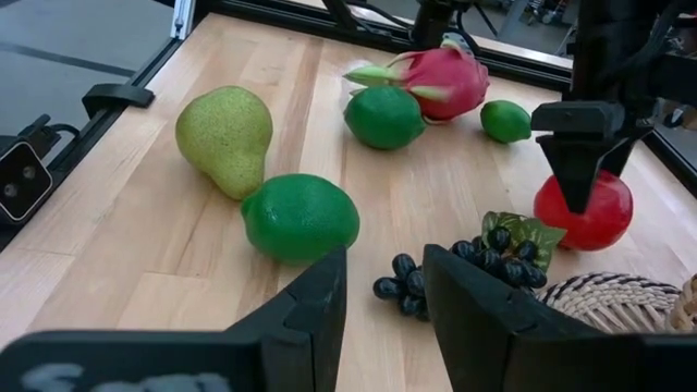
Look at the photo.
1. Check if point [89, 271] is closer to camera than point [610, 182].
yes
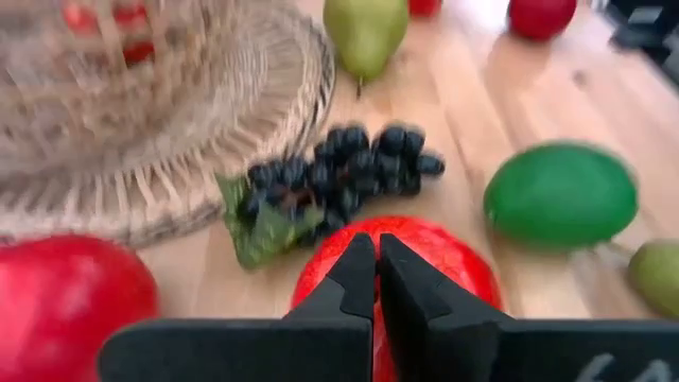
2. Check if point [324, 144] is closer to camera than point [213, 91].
yes
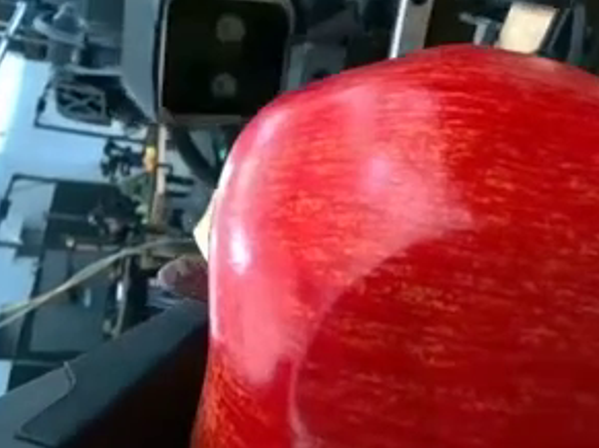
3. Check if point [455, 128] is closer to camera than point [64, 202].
yes
